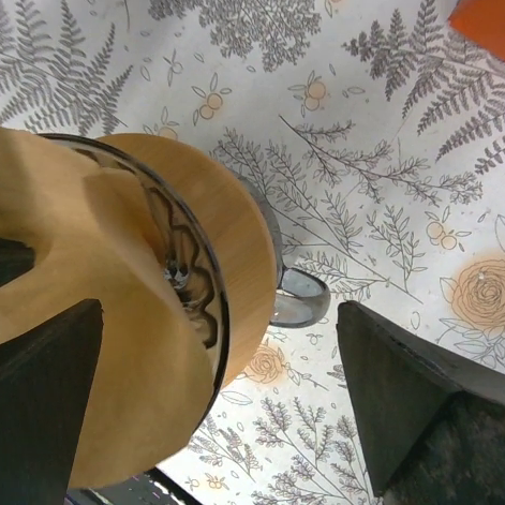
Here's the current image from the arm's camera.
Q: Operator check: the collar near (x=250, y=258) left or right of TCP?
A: right
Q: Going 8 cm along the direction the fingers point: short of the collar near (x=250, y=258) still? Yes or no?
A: No
